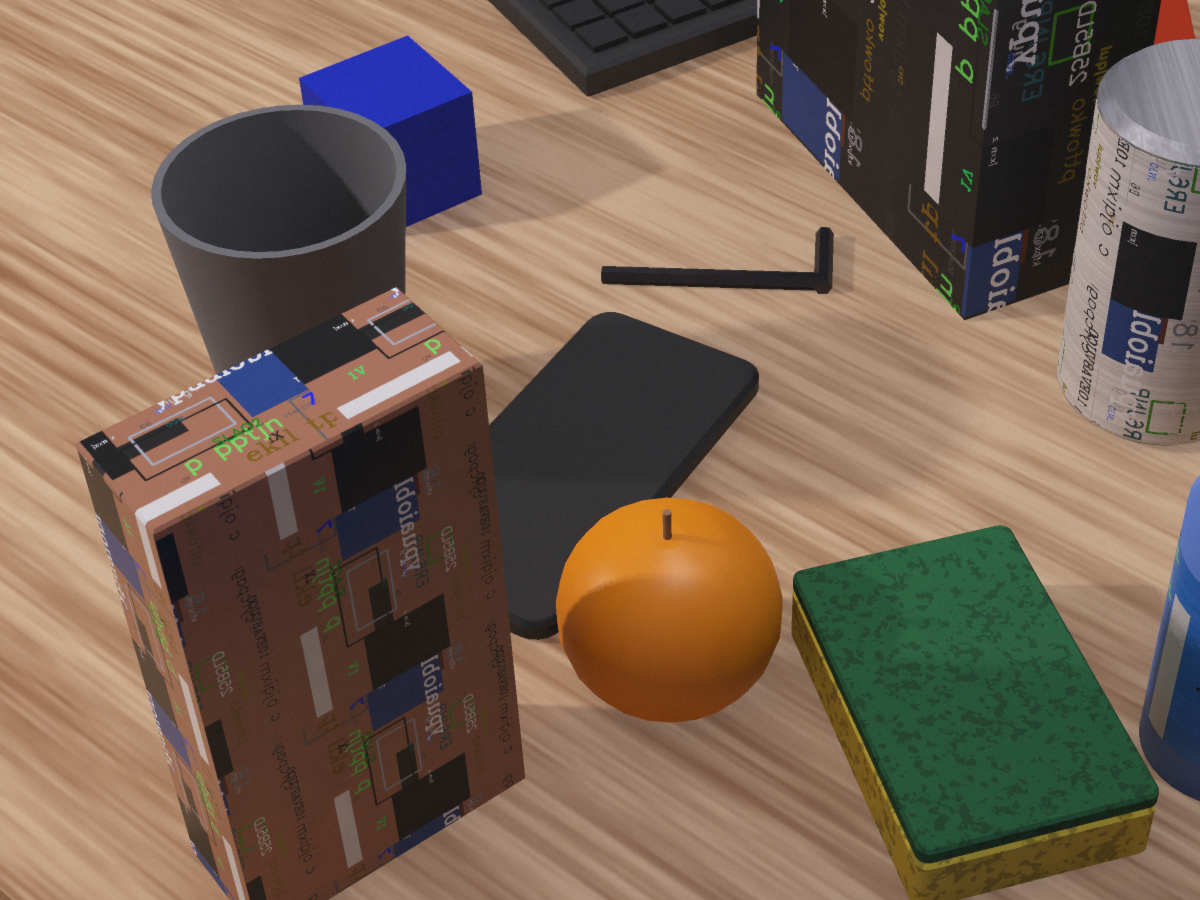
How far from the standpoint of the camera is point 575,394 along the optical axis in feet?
2.412

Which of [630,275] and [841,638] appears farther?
[630,275]

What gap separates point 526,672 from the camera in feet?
2.156

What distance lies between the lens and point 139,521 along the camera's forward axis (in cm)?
48.3

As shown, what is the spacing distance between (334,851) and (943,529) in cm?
22.9

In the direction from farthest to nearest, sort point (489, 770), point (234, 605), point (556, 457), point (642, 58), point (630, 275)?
point (642, 58), point (630, 275), point (556, 457), point (489, 770), point (234, 605)

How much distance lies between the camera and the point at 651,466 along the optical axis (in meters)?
0.708

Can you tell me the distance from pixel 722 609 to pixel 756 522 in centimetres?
10.0

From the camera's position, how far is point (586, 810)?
0.619 metres

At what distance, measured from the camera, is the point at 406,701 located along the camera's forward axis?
0.571 metres

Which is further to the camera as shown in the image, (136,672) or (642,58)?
(642,58)

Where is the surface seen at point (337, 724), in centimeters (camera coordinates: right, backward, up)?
(-6.8, -55.8, -7.2)

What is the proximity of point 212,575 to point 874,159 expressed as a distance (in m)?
0.377

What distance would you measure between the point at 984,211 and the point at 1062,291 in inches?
2.40

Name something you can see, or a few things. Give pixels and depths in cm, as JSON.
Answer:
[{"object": "cup", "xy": [282, 206], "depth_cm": 70.9}, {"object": "hex key", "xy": [734, 277], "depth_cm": 78.2}]

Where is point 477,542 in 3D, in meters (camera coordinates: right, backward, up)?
(-0.032, -0.552, -0.024)

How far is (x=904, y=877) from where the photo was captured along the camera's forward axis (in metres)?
0.591

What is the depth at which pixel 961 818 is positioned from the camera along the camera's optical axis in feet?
1.895
